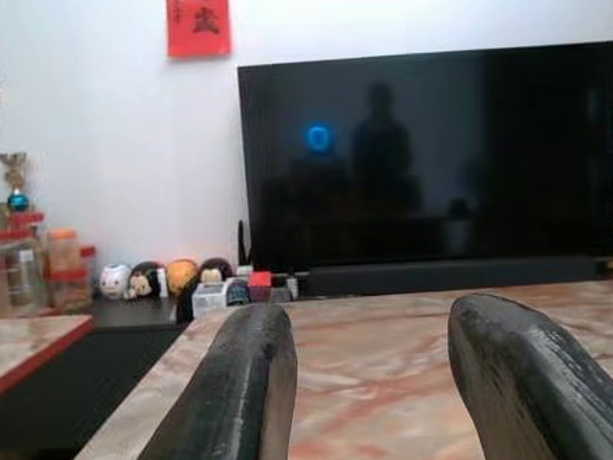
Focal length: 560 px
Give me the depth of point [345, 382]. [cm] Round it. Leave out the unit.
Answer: 55
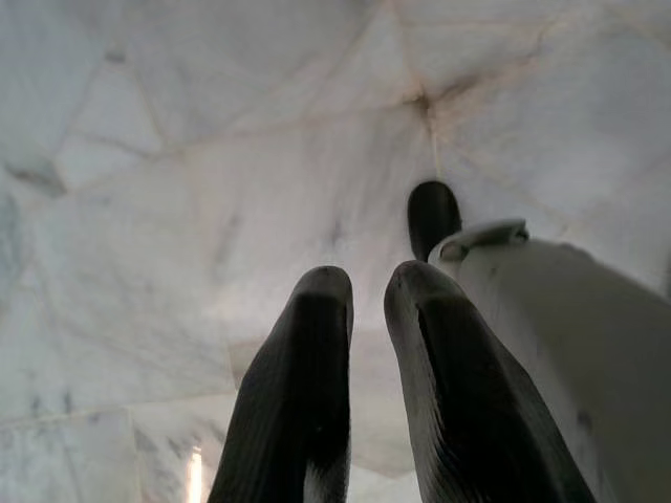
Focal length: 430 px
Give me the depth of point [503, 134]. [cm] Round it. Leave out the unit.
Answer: 60
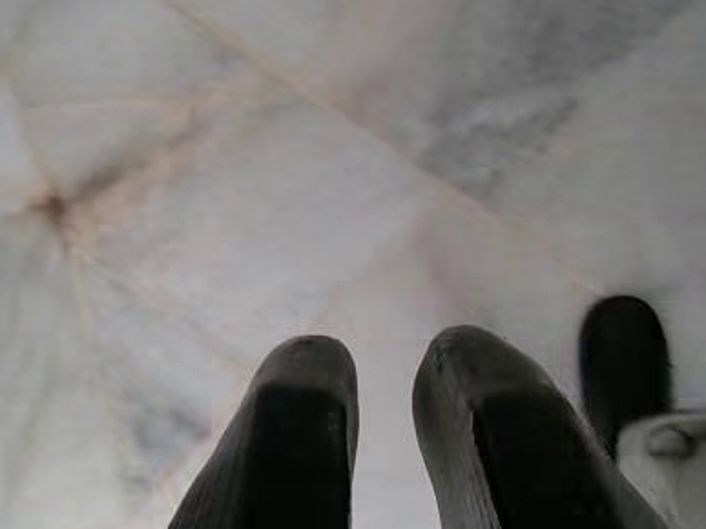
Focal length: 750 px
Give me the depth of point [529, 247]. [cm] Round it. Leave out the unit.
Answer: 64
